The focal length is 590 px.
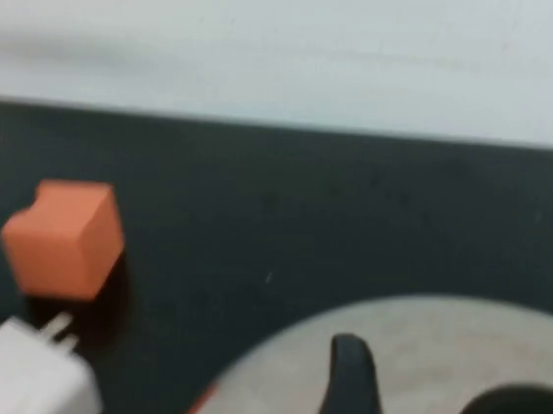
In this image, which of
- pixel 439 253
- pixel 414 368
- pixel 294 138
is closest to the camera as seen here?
pixel 414 368

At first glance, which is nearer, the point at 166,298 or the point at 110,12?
the point at 166,298

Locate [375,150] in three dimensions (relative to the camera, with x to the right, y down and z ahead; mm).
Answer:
(59, -34, 358)

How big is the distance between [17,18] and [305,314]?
0.306m

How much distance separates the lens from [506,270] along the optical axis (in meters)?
0.269

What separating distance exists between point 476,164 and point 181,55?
199mm

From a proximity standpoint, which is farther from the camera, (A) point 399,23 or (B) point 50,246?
(A) point 399,23

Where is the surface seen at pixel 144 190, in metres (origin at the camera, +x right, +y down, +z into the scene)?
(-0.072, -0.009, 0.324)

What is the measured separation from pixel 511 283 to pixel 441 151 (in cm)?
11.6

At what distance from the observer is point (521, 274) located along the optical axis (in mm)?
267

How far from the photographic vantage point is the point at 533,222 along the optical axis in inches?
11.71

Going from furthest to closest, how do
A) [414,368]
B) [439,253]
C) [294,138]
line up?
1. [294,138]
2. [439,253]
3. [414,368]

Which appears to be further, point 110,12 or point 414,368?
point 110,12

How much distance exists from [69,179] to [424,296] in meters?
0.203

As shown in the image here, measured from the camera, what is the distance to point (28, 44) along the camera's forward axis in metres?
0.419

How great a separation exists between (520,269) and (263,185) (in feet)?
0.445

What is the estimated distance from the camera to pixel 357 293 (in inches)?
10.12

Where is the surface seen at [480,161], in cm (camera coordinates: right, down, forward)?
(11.7, -2.6, 34.7)

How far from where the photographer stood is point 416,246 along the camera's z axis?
283mm

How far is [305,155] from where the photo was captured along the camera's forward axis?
0.355 m

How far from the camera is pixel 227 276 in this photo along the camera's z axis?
0.876 ft

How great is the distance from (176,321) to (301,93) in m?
0.190

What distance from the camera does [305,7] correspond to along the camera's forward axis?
35.3 centimetres
